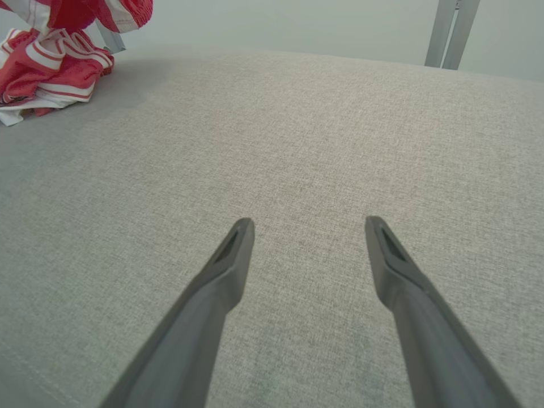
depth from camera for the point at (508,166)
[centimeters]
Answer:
Approximately 19.5 cm.
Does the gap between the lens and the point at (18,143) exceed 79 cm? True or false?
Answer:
False.
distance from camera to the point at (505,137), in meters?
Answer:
Approximately 0.217 m.
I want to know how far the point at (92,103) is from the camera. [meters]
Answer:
Approximately 0.360 m.
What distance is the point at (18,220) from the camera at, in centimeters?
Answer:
Approximately 24.8 cm.
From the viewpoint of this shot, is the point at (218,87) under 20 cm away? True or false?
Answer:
False.
